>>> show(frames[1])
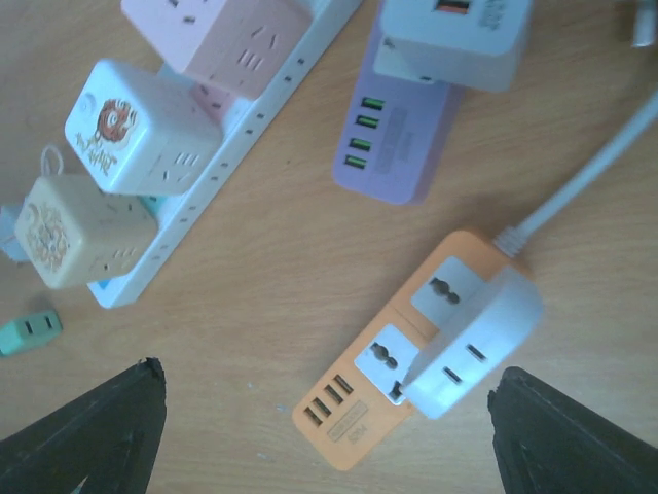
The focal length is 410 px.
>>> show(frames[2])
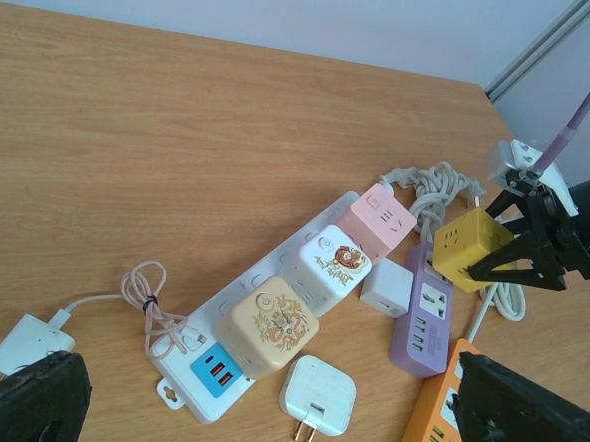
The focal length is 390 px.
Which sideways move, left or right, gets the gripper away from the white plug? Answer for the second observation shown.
Right
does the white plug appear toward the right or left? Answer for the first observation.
Right
